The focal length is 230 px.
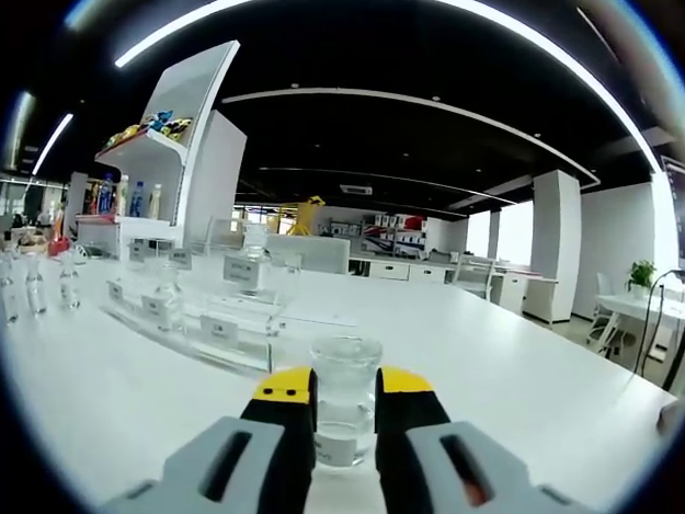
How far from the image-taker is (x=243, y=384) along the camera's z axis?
0.603 feet

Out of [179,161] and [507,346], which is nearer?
[507,346]

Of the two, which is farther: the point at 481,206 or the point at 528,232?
the point at 481,206

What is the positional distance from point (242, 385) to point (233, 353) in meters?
0.04

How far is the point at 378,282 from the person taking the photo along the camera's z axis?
3.009 feet

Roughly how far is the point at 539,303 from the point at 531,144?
2.54 meters

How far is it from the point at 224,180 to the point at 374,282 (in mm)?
3129

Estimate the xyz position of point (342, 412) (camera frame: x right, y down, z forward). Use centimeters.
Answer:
(-0.1, 7.8, 9.6)

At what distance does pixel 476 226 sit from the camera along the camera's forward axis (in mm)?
4762

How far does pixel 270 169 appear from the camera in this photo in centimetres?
480.2

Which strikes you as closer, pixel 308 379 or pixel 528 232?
pixel 308 379

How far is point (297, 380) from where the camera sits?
91 mm

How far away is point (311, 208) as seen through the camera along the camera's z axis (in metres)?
2.56

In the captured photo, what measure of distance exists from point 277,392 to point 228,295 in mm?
197

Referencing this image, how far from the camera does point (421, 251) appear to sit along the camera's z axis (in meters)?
4.97

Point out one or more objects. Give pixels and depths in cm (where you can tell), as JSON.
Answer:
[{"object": "clear rack", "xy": [196, 311]}, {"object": "clear glass bottle", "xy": [346, 398]}, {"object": "white counter", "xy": [515, 356], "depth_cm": 25.9}]

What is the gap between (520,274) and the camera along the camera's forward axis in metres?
2.24

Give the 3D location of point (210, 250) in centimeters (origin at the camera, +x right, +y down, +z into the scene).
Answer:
(-17.9, -0.9, 27.7)
